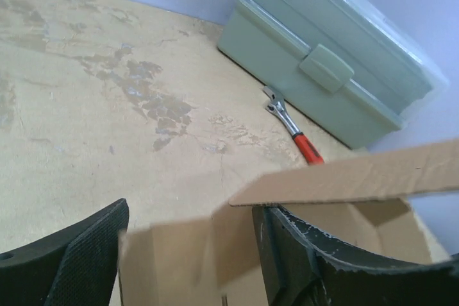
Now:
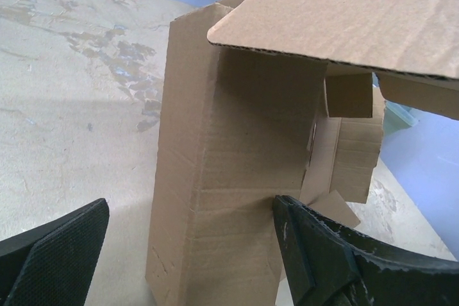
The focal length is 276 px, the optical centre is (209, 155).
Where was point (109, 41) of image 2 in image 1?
[119, 61]
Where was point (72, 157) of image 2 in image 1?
[99, 181]
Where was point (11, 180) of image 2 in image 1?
[49, 207]
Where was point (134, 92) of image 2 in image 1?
[147, 111]
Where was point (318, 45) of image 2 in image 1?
moved
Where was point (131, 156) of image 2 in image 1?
[151, 175]
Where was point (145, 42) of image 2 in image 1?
[151, 59]
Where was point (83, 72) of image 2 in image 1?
[98, 95]
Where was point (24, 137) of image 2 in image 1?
[55, 165]
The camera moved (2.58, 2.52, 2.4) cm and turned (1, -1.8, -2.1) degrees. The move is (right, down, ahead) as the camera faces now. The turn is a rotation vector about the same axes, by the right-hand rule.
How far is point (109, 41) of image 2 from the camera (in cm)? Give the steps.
Match in image 1: (119, 61)
Lens distortion: small
Corrected for the turn = (119, 61) rotated by (-1, 1.8, 2.1) degrees = (132, 64)
Shift in x = 132 - 109 = 23 px
Pixels from centre = 132 - 209 = -77 px
Depth = (focal length * move right - pixels from centre * move ahead) / shift = (276 * 2.58 - (-77) * 2.4) / 23 = (712.08 - (-184.8)) / 23 = 896.88 / 23 = 39.0 cm
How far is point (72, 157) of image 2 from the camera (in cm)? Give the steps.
Match in image 1: (99, 181)
Lens distortion: small
Corrected for the turn = (99, 181) rotated by (-1, 1.8, 2.1) degrees = (108, 182)
Shift in x = 108 - 72 = 36 px
Pixels from centre = 108 - 209 = -101 px
Depth = (focal length * move right - pixels from centre * move ahead) / shift = (276 * 2.58 - (-101) * 2.4) / 36 = (712.08 - (-242.4)) / 36 = 954.48 / 36 = 26.5 cm
